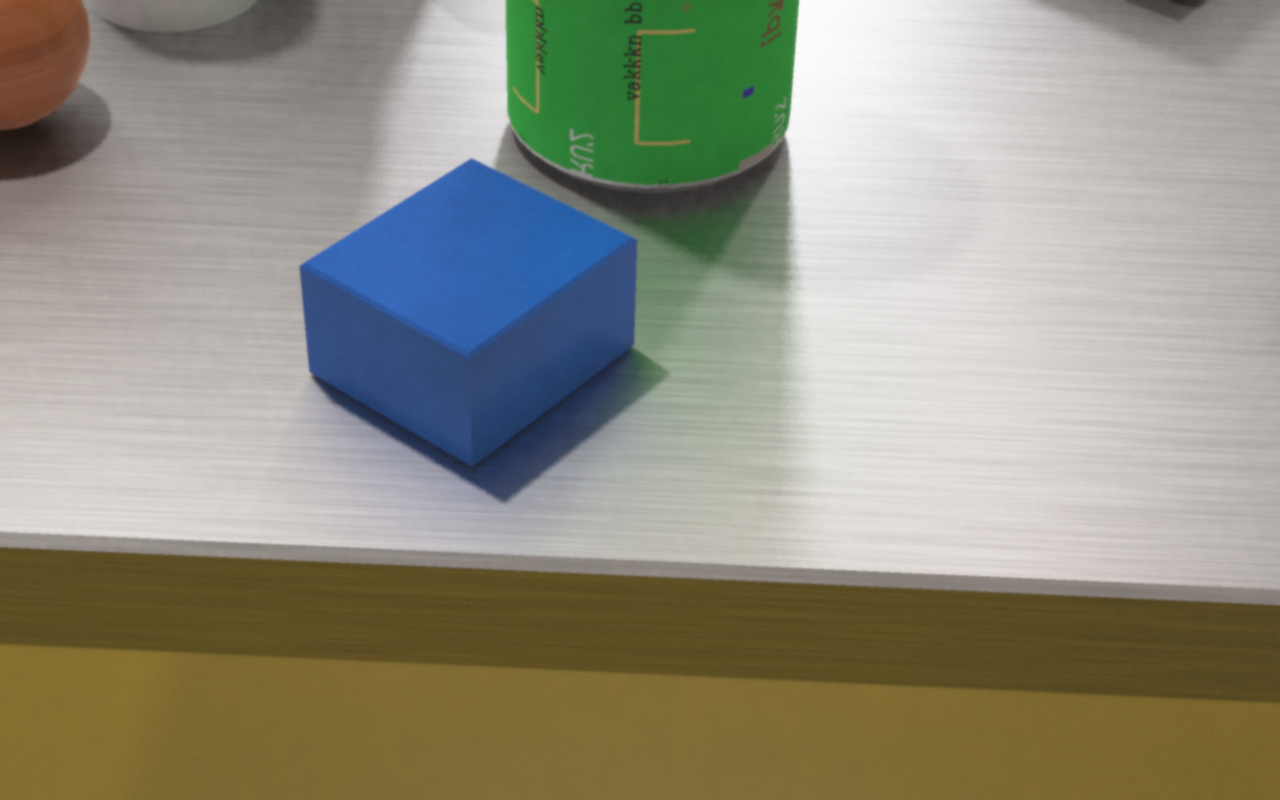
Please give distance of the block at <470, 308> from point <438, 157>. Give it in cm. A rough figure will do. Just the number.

10

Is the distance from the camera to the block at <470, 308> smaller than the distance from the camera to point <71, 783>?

Yes.

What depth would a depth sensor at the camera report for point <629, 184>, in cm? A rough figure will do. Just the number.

49

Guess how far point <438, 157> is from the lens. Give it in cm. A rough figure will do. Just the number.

50

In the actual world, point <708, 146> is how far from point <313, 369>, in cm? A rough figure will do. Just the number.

10

